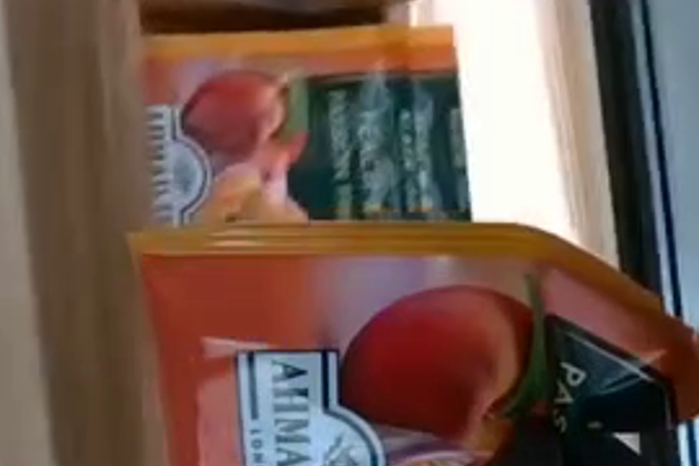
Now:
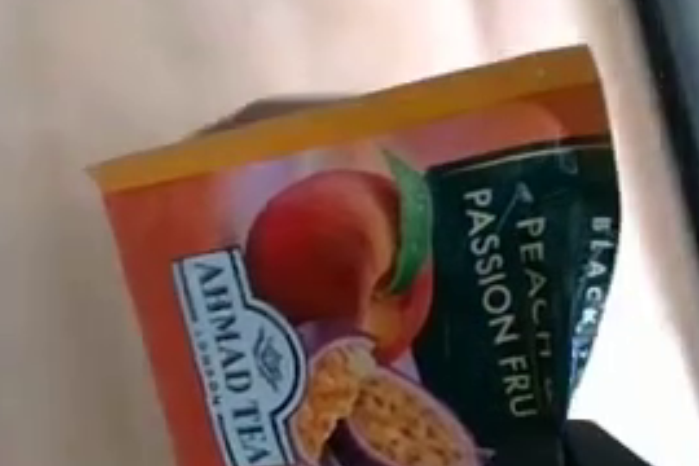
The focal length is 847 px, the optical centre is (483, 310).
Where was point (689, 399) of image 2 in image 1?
hidden
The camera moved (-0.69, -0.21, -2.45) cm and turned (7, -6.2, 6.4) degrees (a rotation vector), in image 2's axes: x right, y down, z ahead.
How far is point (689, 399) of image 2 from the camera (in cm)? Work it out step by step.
In image 1: hidden, so can't triangulate
Depth: about 35.5 cm
